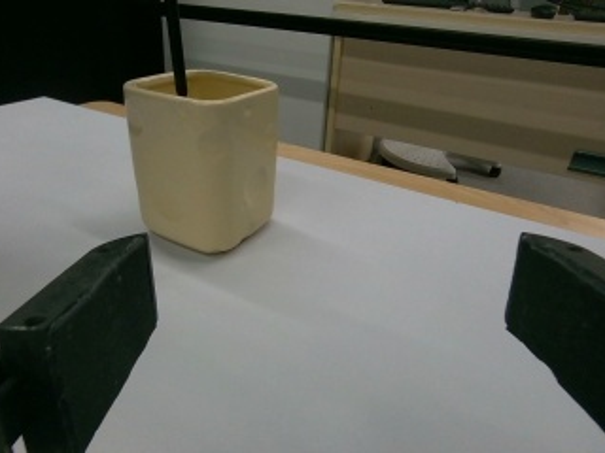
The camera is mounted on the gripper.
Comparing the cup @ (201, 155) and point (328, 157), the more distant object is point (328, 157).
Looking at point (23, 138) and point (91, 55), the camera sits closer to point (23, 138).
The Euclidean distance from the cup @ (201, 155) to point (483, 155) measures 1.32 meters.
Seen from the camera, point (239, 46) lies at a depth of 1.57 meters.
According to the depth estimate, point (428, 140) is 1.43 meters from the camera.
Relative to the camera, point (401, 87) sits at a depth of 1.39 meters.
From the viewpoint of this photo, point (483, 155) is 1.37 meters away.
